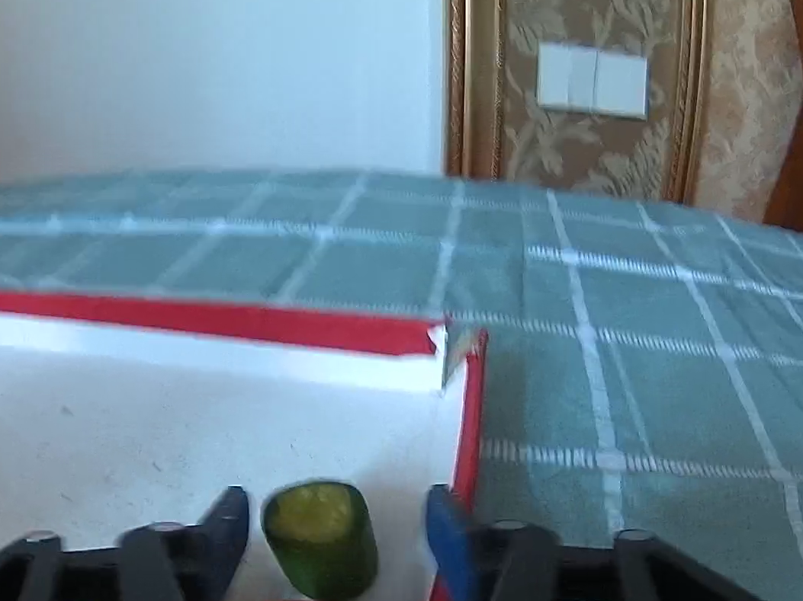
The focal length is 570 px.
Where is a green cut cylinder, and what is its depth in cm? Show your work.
Pixel: (316, 524)
Opposite edges: (274, 555), (372, 530)
Span in the image = √((372 − 274)² + (555 − 530)²) = 101 px
Real span ≈ 2.9 cm
Distance = focal length × real span ÷ span in the image = 570 × 2.9 ÷ 101 = 16.4 cm
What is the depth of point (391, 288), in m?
0.351
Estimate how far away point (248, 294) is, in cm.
35.3
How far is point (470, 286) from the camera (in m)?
0.348
